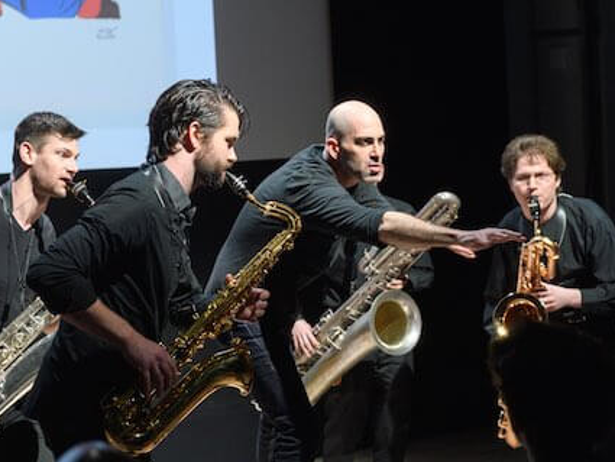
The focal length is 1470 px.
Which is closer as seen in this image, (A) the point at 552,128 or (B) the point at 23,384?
(B) the point at 23,384

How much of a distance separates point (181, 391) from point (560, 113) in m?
5.02

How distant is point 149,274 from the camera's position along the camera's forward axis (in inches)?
140

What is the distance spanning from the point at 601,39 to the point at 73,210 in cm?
386

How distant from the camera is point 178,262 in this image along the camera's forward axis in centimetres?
375

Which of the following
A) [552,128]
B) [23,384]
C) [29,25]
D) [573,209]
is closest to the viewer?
[23,384]

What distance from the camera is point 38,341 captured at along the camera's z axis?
4.40 meters

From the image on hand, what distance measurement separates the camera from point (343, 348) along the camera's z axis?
17.8 ft

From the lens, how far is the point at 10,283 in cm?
423

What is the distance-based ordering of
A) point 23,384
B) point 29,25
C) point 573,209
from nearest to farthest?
point 23,384
point 573,209
point 29,25

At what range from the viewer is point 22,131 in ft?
14.1

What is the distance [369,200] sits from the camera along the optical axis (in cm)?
524

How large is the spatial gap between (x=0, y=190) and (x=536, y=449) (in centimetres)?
253

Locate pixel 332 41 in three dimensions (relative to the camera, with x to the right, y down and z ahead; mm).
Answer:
(124, -953, 7387)

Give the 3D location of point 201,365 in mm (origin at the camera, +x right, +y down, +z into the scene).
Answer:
(-291, 370, 4040)

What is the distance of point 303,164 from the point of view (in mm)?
4758

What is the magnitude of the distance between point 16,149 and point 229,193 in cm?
290

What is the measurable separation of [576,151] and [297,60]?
2.09 m

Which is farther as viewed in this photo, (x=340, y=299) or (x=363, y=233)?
(x=340, y=299)

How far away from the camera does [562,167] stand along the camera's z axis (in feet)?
16.9

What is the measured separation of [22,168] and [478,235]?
1354 mm

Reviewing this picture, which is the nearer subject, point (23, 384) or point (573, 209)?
point (23, 384)

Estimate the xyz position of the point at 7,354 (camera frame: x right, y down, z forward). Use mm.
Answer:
(-879, 361, 4297)
